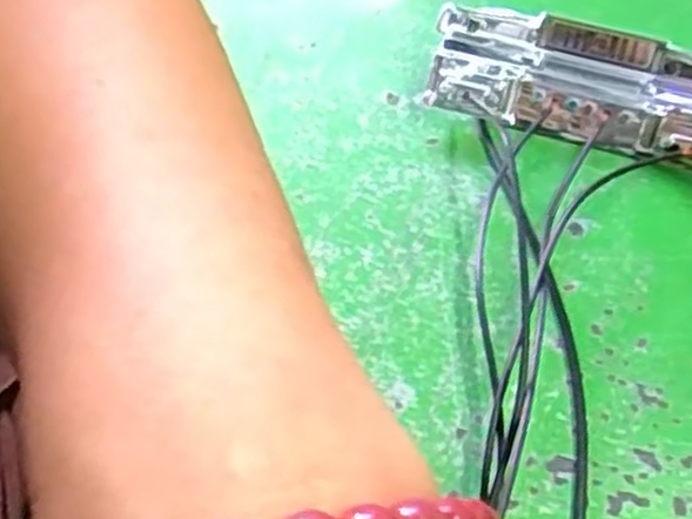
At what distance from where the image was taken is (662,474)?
21.2 cm

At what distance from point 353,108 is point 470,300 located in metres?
0.083

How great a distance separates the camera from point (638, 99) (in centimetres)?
27.8

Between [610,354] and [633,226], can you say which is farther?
[633,226]

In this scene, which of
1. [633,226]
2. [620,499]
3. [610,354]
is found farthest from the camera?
[633,226]

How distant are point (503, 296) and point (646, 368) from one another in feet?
0.138

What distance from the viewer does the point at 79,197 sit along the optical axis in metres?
0.136

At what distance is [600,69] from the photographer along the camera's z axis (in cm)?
28.7

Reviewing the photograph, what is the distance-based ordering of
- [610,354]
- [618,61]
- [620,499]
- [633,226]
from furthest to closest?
[618,61] > [633,226] > [610,354] > [620,499]

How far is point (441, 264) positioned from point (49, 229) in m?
0.141

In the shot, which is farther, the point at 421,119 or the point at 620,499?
the point at 421,119

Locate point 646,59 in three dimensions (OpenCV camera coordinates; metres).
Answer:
(0.096, -0.064, 0.282)

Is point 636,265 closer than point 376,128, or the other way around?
point 636,265

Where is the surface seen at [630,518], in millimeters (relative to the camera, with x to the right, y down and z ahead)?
(67, 61, 206)

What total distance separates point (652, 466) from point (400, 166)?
117 mm

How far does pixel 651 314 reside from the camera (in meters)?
0.240

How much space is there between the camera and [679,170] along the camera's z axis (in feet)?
0.878

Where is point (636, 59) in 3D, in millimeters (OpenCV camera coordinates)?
(93, -64, 283)

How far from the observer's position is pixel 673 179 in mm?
267

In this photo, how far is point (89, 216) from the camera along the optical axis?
0.436 feet

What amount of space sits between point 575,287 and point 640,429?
4.4 cm

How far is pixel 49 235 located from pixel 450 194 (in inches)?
6.19

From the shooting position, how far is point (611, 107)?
278 millimetres
